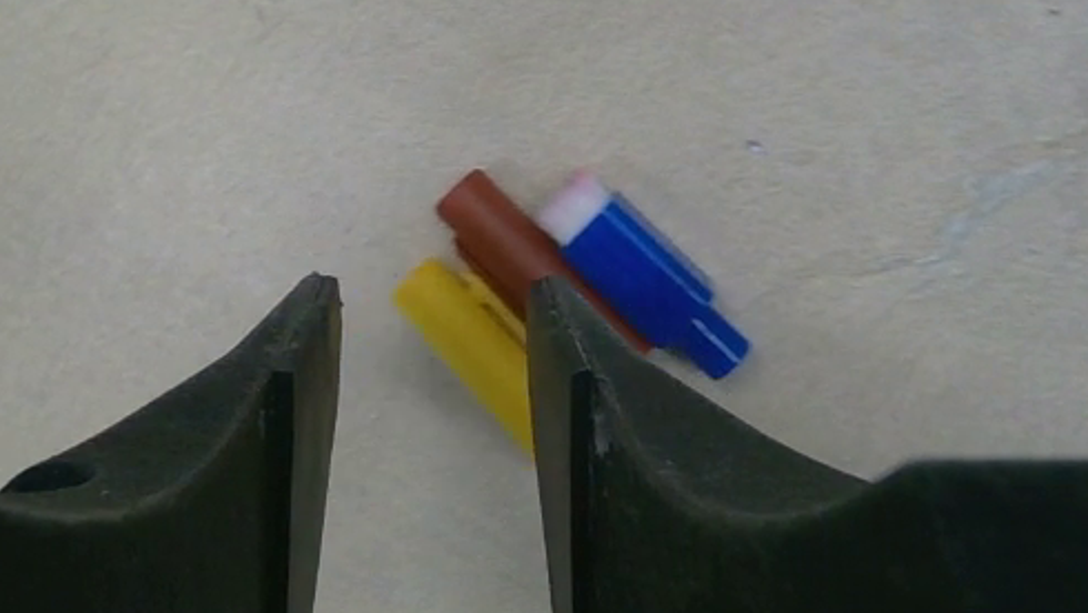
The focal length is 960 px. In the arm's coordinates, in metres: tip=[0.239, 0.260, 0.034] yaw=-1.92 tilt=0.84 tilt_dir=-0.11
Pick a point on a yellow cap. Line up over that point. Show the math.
Yellow cap: pixel (474, 338)
Where the gripper would land: (459, 278)
Offset right in the picture: about 0.003 m
Offset up in the picture: about -0.009 m
Picture right, in the arm's axes = (cos(yaw), sin(yaw)) = (cos(-1.92), sin(-1.92)) = (-0.342, -0.940)
Picture up, in the arm's axes = (-sin(yaw), cos(yaw)) = (0.940, -0.342)
Move = offset right * picture right + offset up * picture up = 0.003 * (-0.342, -0.940) + (-0.009) * (0.940, -0.342) = (-0.009, 0.000) m
Target = tip + move = (0.239, 0.260) + (-0.009, 0.000) = (0.230, 0.260) m
Length of the move = sqrt((-0.009)^2 + 0.000^2) = 0.009 m
Already lined up (within 0.02 m)? 0.009 < 0.02, so yes
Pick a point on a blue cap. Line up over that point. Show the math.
Blue cap: pixel (622, 258)
Where the gripper would land: (459, 278)
Offset right in the picture: about 0.029 m
Offset up in the picture: about 0.005 m
Picture right, in the arm's axes = (cos(yaw), sin(yaw)) = (cos(-1.92), sin(-1.92)) = (-0.342, -0.940)
Picture up, in the arm's axes = (-sin(yaw), cos(yaw)) = (0.940, -0.342)
Move = offset right * picture right + offset up * picture up = 0.029 * (-0.342, -0.940) + 0.005 * (0.940, -0.342) = (-0.005, -0.029) m
Target = tip + move = (0.239, 0.260) + (-0.005, -0.029) = (0.234, 0.231) m
Length of the move = sqrt((-0.005)^2 + (-0.029)^2) = 0.029 m
Already lined up (within 0.02 m)? 0.029 >= 0.02, so no
